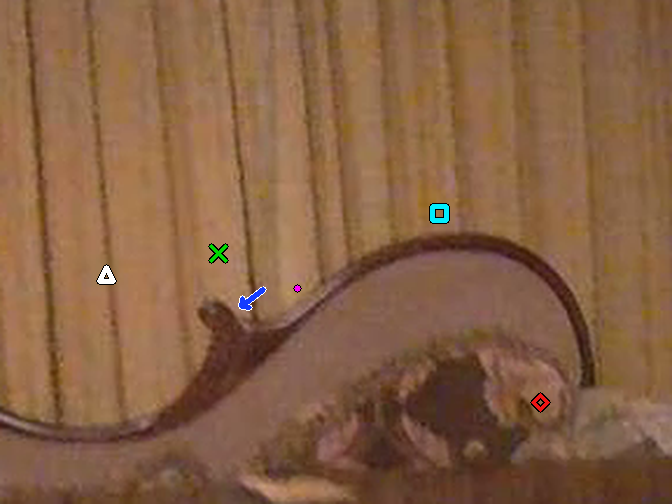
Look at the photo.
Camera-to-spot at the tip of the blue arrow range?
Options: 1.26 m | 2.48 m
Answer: 2.48 m
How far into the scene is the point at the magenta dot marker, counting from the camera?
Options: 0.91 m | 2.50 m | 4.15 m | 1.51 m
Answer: 2.50 m
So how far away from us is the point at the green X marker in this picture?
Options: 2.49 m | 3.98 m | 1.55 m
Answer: 2.49 m
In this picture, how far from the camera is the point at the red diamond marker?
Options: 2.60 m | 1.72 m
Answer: 1.72 m
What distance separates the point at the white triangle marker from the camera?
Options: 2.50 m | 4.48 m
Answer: 2.50 m
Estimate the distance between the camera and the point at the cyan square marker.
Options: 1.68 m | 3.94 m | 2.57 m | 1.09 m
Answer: 2.57 m
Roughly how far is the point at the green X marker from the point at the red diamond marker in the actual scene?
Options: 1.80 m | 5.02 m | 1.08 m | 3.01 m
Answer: 1.08 m
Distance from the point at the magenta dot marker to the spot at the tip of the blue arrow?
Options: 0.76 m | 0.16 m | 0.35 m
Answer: 0.16 m
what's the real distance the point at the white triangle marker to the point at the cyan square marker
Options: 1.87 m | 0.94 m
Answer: 0.94 m
